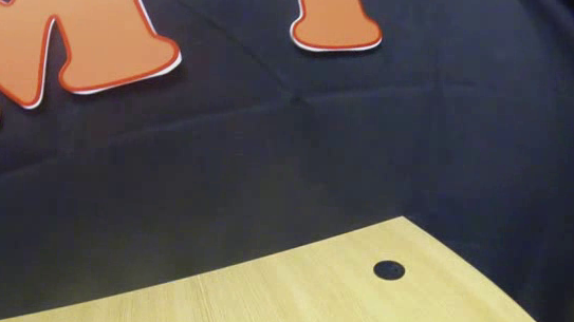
The surface at [369, 35] appears at a camera distance of 50 cm.
The segment joining the surface at [280, 263] and the surface at [123, 82] has a length of 41 cm.
Between the surface at [156, 257] and the surface at [148, 227], the distance is 7 cm.
In this image, the depth of the surface at [123, 82] is roughly 39 cm.
The distance separating the surface at [369, 35] and the surface at [420, 319] is roughly 47 cm.
In camera coordinates, the surface at [148, 227] has a depth of 48 cm.
